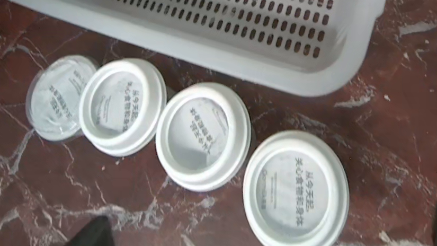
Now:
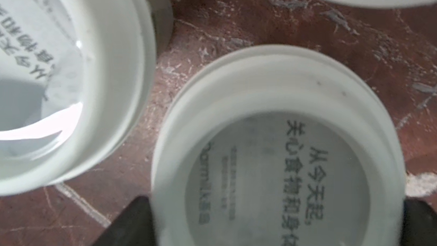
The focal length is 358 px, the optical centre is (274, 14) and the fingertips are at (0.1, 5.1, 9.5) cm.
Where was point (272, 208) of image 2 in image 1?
[292, 202]
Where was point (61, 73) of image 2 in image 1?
[215, 143]
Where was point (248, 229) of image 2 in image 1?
[282, 212]
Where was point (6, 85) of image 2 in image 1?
[192, 151]
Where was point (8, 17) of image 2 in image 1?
[200, 120]
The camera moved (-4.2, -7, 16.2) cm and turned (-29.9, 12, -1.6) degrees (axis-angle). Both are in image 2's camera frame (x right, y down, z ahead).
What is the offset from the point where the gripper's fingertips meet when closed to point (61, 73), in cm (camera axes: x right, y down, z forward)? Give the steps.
Same point in image 1: (215, 143)
Lens distortion: small, but non-square pixels can throw off triangulation
Depth by eye ≈ 10.1 cm
Right of the camera = (x − centre x) × depth / focal length = (61 − 274) × 10.1 / 358 = -6.0 cm
Down from the camera = (y − centre y) × depth / focal length = (73 − 14) × 10.1 / 358 = 1.7 cm
From the fingertips = (right, down, depth) − fingertips = (-6.0, 1.7, 10.1) − (0.1, 5.1, 9.5) = (-6.1, -3.4, 0.6) cm
Between the fingers? no
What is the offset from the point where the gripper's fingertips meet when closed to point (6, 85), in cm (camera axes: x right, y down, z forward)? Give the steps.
Same point in image 1: (192, 151)
Lens distortion: small, but non-square pixels can throw off triangulation
Depth by eye ≈ 10.7 cm
Right of the camera = (x − centre x) × depth / focal length = (6 − 274) × 10.7 / 358 = -8.0 cm
Down from the camera = (y − centre y) × depth / focal length = (85 − 14) × 10.7 / 358 = 2.1 cm
From the fingertips = (right, down, depth) − fingertips = (-8.0, 2.1, 10.7) − (0.1, 5.1, 9.5) = (-8.1, -3.0, 1.2) cm
Between the fingers? no
